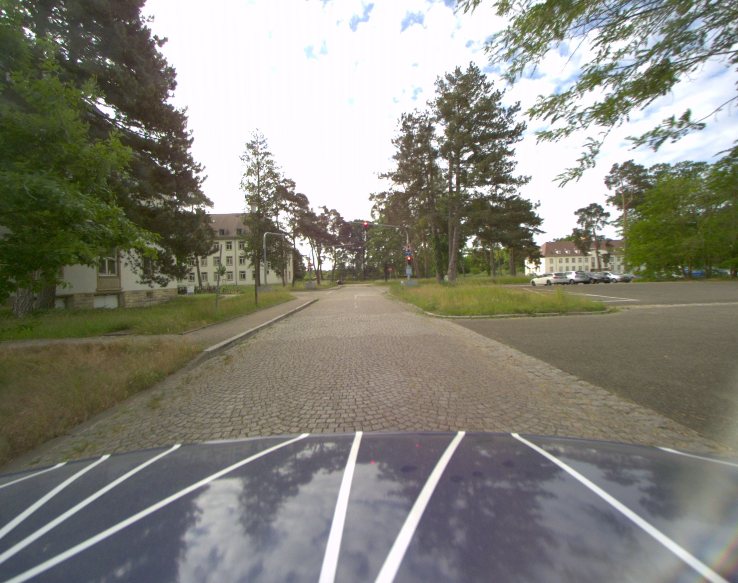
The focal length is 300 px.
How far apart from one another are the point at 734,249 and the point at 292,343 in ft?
121

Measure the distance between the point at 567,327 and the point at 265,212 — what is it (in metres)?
44.3

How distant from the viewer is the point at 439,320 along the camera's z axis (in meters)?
11.9

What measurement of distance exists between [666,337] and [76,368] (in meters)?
12.6

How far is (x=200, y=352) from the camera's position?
22.3 feet

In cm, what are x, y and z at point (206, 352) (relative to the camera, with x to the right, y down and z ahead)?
(-375, 139, 688)

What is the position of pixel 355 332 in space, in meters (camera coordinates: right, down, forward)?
(-0.43, 1.22, 9.06)

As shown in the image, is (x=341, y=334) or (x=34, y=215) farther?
(x=341, y=334)

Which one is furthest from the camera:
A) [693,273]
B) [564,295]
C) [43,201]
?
[693,273]

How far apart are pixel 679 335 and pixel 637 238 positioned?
3360 cm

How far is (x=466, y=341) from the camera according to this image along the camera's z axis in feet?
26.5

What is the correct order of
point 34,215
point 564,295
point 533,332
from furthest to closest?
point 564,295 > point 533,332 > point 34,215

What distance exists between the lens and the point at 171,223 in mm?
13662

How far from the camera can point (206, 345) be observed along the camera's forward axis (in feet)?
25.0

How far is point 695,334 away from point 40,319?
21003 millimetres

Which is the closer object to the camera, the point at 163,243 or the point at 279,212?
the point at 163,243

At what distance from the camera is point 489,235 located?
29.9 metres

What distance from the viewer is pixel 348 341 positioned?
792 cm

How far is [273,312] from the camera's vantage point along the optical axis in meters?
15.1

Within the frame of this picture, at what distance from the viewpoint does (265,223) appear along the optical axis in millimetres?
43429

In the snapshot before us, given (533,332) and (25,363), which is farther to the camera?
(533,332)

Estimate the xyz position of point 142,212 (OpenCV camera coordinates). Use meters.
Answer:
(-9.68, -3.37, 12.48)

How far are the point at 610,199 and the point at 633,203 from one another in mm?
17987
